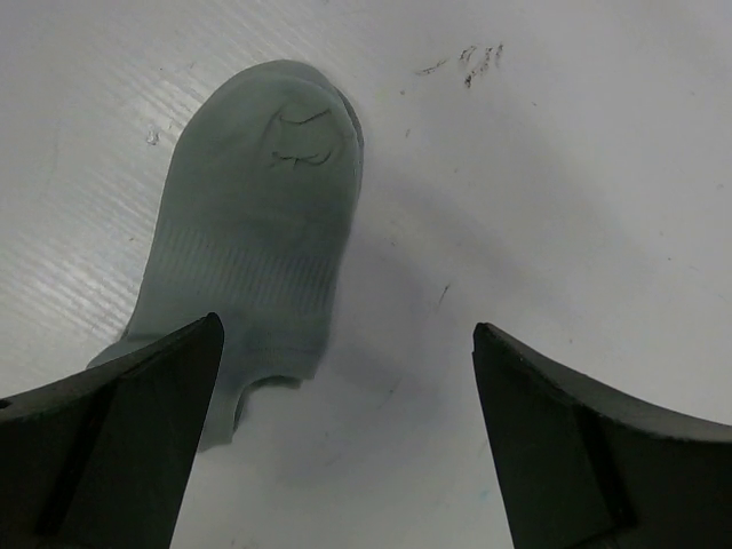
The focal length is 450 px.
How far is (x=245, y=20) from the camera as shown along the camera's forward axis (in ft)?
0.562

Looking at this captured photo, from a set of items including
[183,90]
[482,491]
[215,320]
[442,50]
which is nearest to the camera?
[215,320]

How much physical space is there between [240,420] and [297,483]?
4.4 cm

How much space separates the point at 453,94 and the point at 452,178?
3.7 cm

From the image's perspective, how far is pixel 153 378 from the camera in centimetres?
10.1

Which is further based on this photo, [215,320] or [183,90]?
[183,90]

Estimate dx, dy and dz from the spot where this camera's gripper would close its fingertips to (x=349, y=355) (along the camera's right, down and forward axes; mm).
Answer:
(-1, 18, 59)

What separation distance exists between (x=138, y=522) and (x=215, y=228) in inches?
4.23

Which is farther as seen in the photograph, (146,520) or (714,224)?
(714,224)

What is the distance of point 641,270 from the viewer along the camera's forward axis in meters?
0.238

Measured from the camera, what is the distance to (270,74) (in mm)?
160

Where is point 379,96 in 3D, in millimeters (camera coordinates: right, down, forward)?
(6, -77, 189)

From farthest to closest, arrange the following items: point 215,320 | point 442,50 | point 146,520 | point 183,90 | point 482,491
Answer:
point 482,491 → point 442,50 → point 183,90 → point 215,320 → point 146,520

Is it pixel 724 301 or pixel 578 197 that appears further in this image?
pixel 724 301

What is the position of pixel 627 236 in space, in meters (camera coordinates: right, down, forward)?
(0.137, -0.021, 0.231)

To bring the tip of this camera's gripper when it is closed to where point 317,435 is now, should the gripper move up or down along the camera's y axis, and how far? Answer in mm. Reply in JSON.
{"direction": "down", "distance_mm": 57}

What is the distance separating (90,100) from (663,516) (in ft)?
0.663

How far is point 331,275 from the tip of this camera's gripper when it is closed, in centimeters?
4.7

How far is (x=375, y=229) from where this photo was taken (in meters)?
0.199

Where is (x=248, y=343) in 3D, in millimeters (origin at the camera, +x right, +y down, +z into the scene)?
(-48, 27, 185)

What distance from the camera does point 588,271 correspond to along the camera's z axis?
230 millimetres

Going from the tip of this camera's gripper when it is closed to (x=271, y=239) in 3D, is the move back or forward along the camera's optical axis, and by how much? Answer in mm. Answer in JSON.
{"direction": "forward", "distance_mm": 31}

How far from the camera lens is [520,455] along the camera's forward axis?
10.5 cm

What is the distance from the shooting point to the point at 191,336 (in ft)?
0.406

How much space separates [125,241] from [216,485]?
0.117 meters

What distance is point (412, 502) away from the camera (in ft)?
0.762

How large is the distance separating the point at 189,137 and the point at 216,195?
0.075 feet
